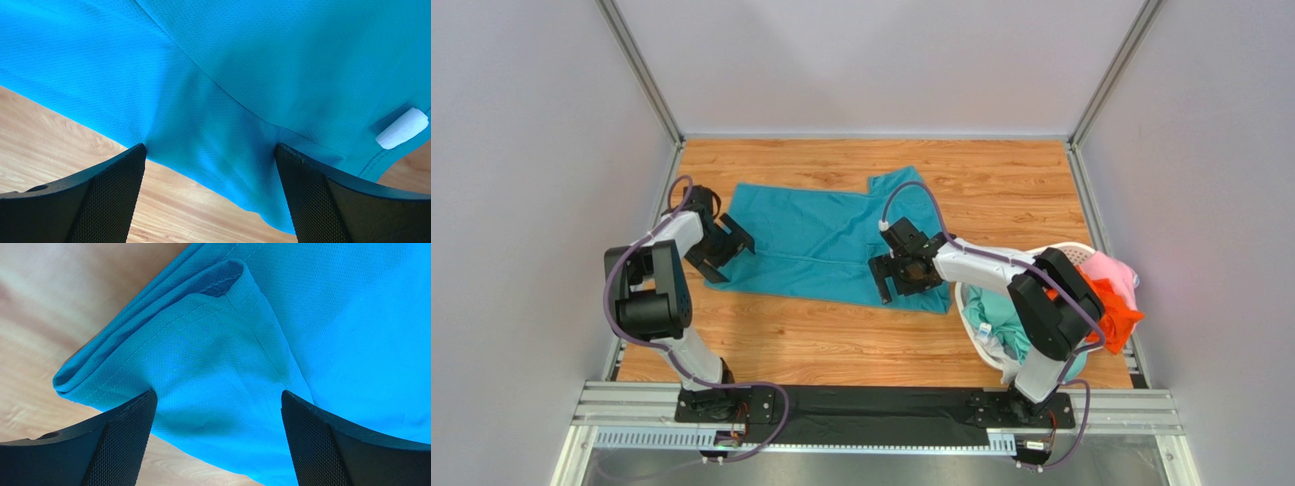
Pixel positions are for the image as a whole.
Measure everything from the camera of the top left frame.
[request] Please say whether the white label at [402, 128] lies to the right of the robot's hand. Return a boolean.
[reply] true
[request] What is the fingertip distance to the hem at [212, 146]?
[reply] About 0.2 cm straight-line.
